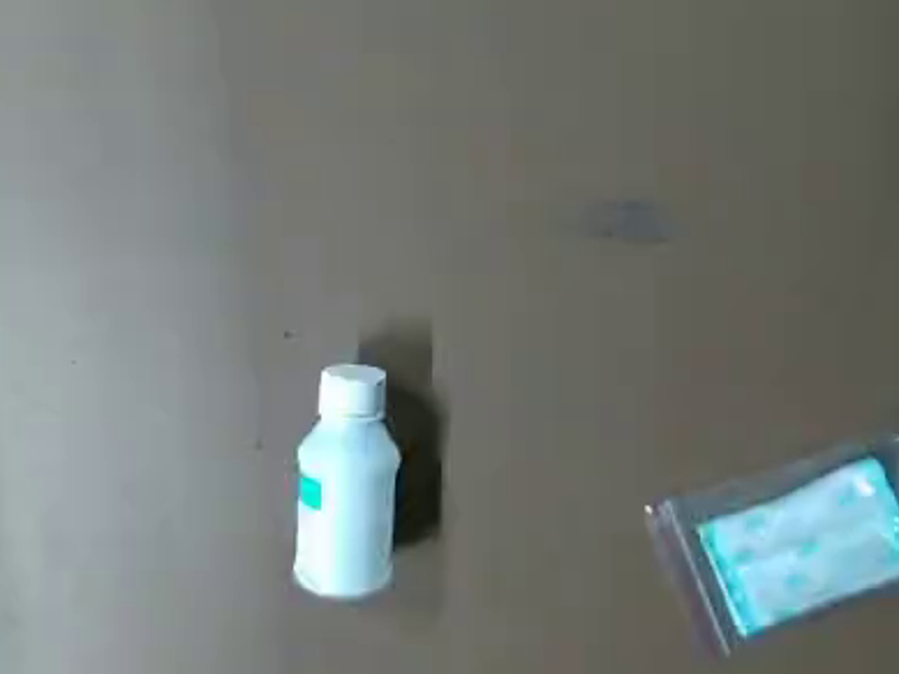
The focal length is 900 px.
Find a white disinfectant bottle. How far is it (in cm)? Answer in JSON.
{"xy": [347, 455], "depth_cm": 37.2}
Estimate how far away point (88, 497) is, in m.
0.425
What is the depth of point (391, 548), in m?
0.398
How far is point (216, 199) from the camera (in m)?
0.385
